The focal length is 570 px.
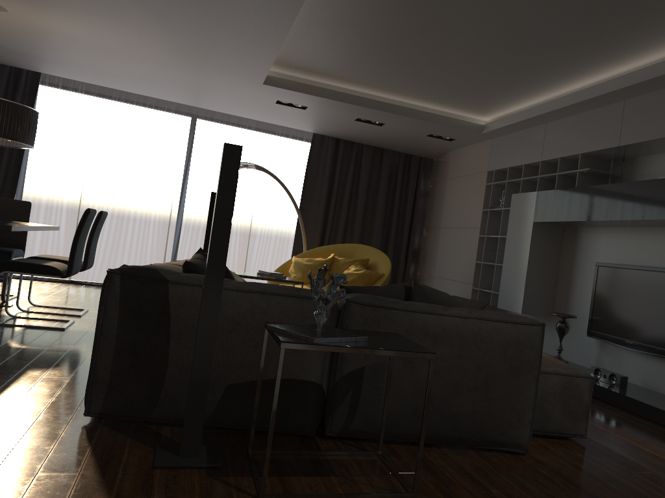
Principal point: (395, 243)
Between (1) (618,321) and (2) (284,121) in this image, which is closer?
(1) (618,321)

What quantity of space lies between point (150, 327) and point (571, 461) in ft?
7.03

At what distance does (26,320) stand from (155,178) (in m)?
3.48

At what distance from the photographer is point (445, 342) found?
278 cm

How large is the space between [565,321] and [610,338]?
48 cm

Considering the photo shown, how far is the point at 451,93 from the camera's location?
601 centimetres

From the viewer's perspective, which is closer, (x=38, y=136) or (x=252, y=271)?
(x=38, y=136)

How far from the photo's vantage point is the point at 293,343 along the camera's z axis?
79.6 inches

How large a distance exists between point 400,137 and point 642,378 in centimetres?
435

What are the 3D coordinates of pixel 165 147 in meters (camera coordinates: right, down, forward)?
(-3.13, -1.31, 7.79)

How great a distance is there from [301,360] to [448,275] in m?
5.11

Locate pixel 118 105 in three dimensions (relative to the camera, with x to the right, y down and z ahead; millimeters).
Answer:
(-3647, -1821, 7530)

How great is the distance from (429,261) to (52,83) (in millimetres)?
5478

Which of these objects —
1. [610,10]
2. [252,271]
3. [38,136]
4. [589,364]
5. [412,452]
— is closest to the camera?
[412,452]

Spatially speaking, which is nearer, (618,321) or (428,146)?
(618,321)

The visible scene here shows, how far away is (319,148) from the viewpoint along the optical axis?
834cm

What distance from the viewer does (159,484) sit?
2022 mm

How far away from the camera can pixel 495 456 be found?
9.21 feet

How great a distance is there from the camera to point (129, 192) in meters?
7.61

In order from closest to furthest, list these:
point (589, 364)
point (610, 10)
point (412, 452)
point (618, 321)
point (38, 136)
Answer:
point (412, 452), point (610, 10), point (618, 321), point (589, 364), point (38, 136)

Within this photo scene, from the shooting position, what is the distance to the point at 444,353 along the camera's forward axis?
2771 mm

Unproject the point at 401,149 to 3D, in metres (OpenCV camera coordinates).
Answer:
(0.09, -1.40, 8.49)

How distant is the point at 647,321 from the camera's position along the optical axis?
15.2 feet
